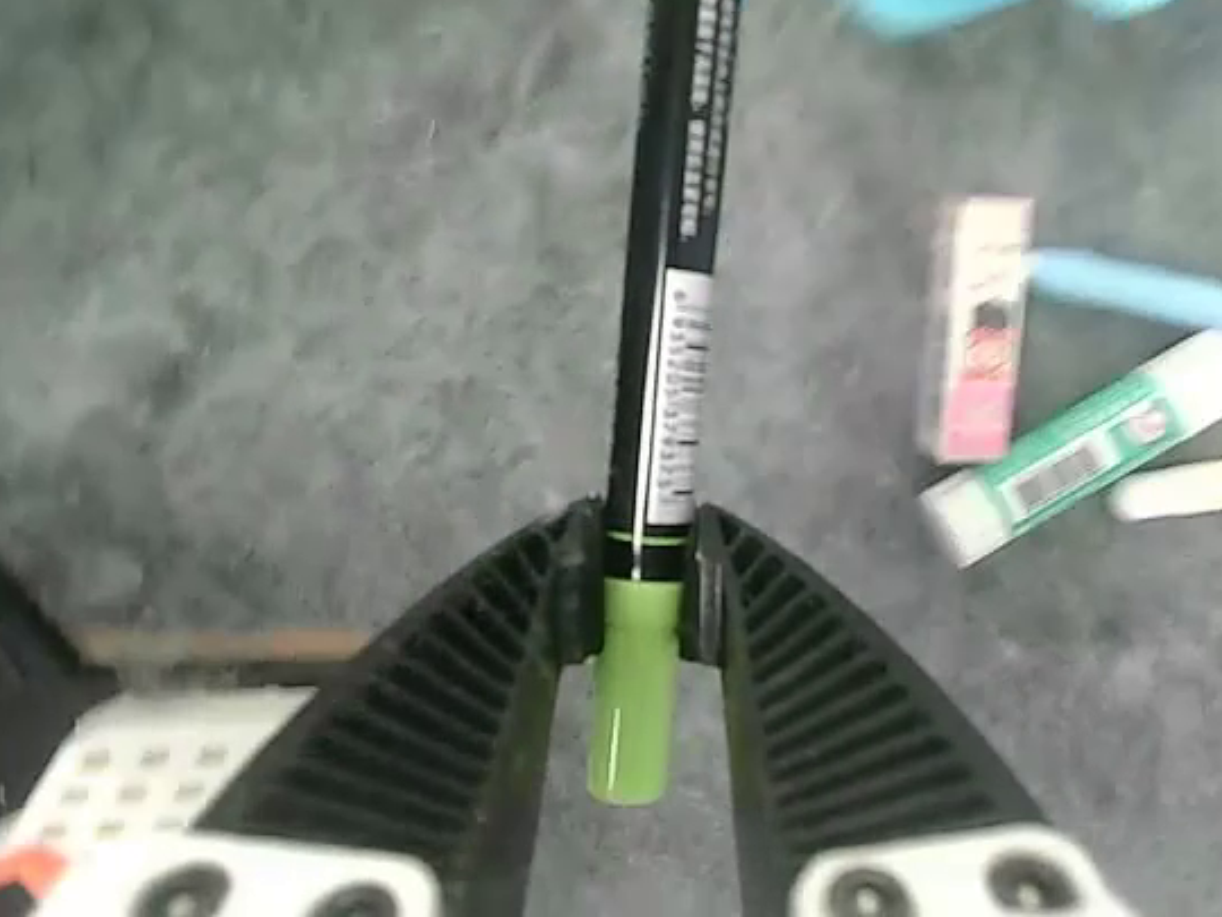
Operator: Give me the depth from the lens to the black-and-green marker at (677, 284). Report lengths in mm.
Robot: 123 mm.
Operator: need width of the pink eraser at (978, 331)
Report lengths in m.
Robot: 0.020 m.
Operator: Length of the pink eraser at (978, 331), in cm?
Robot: 6.0 cm.
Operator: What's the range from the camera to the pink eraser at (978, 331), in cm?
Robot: 22.5 cm.
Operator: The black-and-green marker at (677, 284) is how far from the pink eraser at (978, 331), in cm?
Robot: 12.0 cm.
